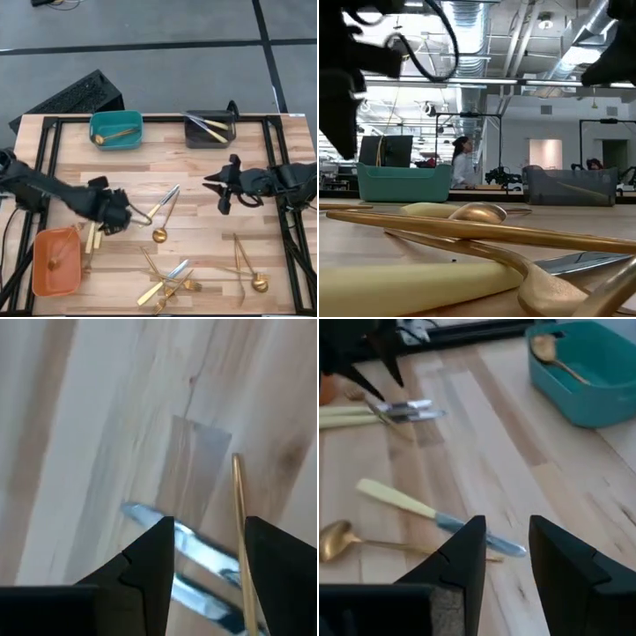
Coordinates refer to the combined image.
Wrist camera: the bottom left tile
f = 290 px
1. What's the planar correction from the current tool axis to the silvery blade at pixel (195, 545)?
left 0.3 cm and down 4.8 cm
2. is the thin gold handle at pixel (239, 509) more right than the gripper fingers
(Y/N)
Y
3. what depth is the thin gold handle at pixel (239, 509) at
17.6 cm
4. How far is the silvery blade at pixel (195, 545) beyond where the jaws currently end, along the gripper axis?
6.4 cm
